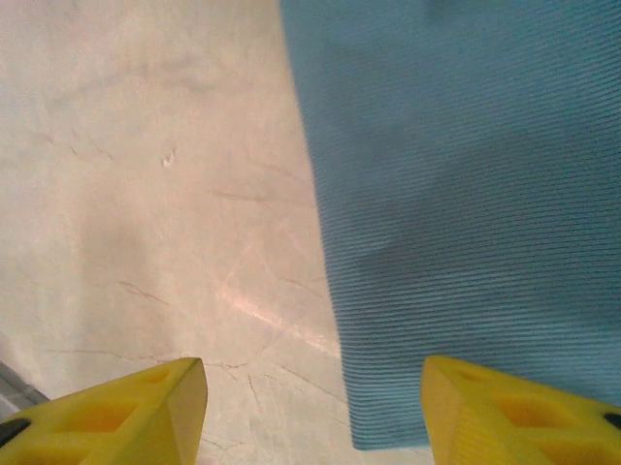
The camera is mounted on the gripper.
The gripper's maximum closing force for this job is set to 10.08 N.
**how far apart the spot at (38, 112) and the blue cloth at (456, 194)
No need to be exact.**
236mm

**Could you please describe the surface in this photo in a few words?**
A pale, marble-like surface with veins

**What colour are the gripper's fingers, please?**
The gripper's fingers are yellow.

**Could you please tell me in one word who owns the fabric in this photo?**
Unknown

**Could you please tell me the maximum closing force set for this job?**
The maximum closing force is set to 10.08 N.

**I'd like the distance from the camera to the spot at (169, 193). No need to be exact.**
187mm

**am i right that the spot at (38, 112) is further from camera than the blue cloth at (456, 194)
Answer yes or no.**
yes

